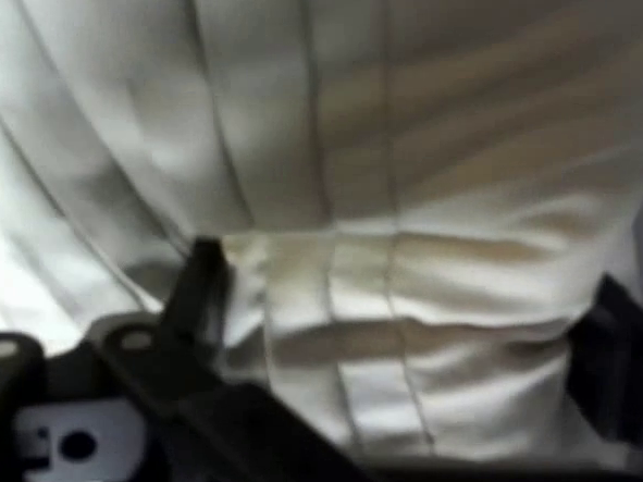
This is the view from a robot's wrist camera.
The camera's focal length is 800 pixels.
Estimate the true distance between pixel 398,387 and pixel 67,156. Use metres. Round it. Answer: About 0.07m.
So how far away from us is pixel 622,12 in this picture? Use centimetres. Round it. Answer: Close to 12cm.
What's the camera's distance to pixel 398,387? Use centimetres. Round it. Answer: Depth: 14cm.
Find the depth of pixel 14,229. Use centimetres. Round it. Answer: Approximately 16cm.
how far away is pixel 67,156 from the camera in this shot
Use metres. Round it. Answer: Maybe 0.15m.
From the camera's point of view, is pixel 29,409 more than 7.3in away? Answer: no
